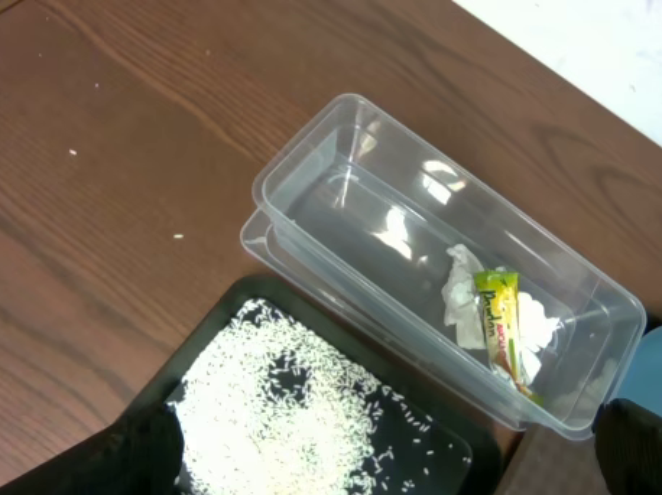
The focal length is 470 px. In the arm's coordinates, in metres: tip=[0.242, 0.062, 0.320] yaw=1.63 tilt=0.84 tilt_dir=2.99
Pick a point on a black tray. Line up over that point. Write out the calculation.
Black tray: pixel (466, 481)
Going straight down, the gripper lands at: (291, 434)
Gap right in the picture ~ 0.153 m
Gap up in the picture ~ -0.036 m
Picture right, in the arm's axes = (cos(yaw), sin(yaw)) = (cos(1.63), sin(1.63)) = (-0.059, 0.998)
Picture up, in the arm's axes = (-sin(yaw), cos(yaw)) = (-0.998, -0.059)
Move = gap right * picture right + gap up * picture up = 0.153 * (-0.059, 0.998) + (-0.036) * (-0.998, -0.059) = (0.027, 0.155) m
New position = tip + move = (0.242, 0.062) + (0.027, 0.155) = (0.269, 0.217) m
Length of the move = sqrt(0.027**2 + 0.155**2) = 0.157 m
Lined up already (within 0.02 m)? 0.157 >= 0.02, so no
